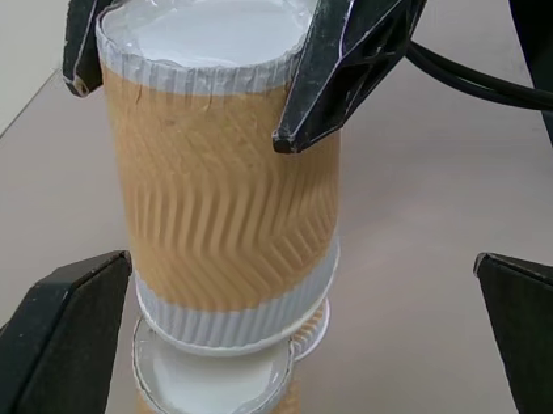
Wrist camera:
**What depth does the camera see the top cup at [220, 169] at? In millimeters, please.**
approx. 102mm

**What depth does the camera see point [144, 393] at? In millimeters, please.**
approx. 146mm

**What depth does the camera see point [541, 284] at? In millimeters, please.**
approx. 81mm

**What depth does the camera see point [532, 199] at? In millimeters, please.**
approx. 334mm

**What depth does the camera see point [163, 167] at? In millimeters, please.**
approx. 104mm

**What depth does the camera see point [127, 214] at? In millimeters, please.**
approx. 121mm

